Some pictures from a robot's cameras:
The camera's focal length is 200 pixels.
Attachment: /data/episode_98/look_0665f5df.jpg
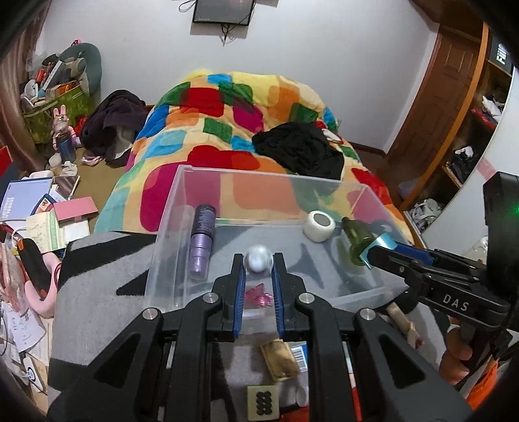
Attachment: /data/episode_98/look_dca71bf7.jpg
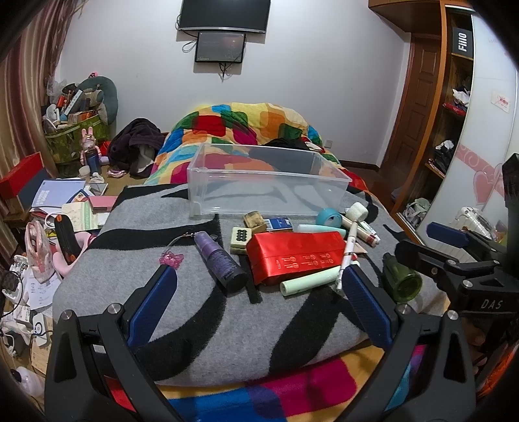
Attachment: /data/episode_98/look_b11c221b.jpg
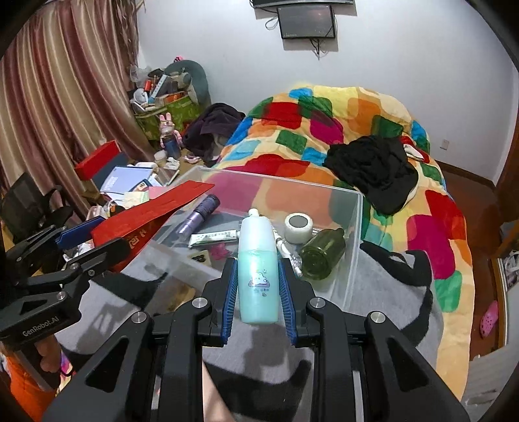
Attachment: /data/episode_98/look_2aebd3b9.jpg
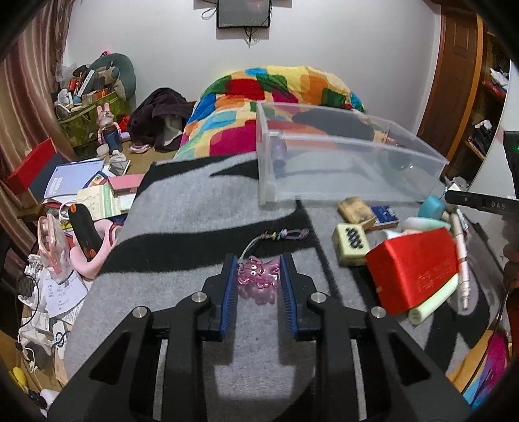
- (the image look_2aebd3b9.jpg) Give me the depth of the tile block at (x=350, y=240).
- 5.9 inches
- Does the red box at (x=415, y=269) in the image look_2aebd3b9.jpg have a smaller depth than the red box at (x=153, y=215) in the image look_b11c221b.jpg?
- Yes
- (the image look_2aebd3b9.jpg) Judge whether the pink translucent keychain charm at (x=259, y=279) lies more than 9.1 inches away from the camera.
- No
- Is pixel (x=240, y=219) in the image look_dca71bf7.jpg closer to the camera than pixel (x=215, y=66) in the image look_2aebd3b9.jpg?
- Yes
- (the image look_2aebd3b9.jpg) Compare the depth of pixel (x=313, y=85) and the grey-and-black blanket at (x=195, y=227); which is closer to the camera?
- The grey-and-black blanket at (x=195, y=227)
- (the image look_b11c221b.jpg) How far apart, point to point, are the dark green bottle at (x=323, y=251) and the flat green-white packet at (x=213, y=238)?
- 5.9 inches
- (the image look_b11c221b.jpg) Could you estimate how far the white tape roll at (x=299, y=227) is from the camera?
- 9.9 inches
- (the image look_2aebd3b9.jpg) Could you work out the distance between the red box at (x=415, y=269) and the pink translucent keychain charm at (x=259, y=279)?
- 4.6 inches
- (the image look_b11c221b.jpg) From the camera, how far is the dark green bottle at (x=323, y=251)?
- 7.2 inches
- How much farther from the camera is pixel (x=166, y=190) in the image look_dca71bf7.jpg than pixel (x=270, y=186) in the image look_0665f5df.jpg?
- 4.3 inches
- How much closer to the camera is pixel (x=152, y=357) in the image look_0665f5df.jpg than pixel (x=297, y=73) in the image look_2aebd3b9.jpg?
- 27.3 inches
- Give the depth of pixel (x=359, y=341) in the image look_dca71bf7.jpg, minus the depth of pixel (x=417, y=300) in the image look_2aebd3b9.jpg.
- 2.3 inches
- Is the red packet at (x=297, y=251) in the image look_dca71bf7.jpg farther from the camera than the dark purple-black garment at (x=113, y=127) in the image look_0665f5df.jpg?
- No
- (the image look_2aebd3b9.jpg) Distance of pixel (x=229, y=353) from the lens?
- 3.8 inches
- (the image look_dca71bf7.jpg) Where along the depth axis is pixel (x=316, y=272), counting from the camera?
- 8.1 inches
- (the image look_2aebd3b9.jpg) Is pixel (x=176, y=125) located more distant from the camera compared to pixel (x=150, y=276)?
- Yes
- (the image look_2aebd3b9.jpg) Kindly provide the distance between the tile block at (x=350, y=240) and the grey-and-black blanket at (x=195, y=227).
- 5.2 inches
